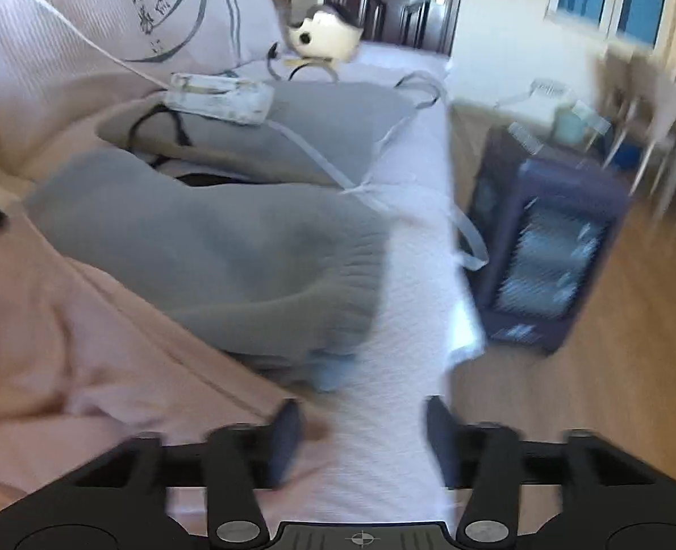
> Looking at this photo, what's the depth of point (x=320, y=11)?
About 126.9cm
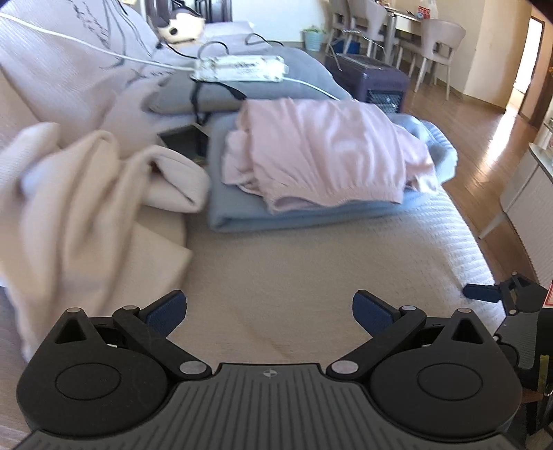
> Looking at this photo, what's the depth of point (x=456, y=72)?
About 203.5cm
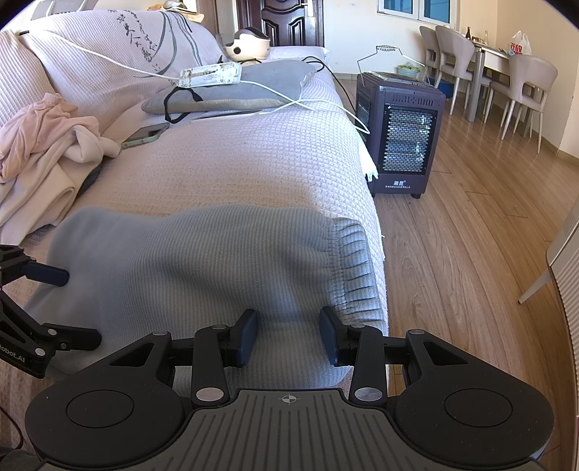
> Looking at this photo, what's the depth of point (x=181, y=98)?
About 50.0cm
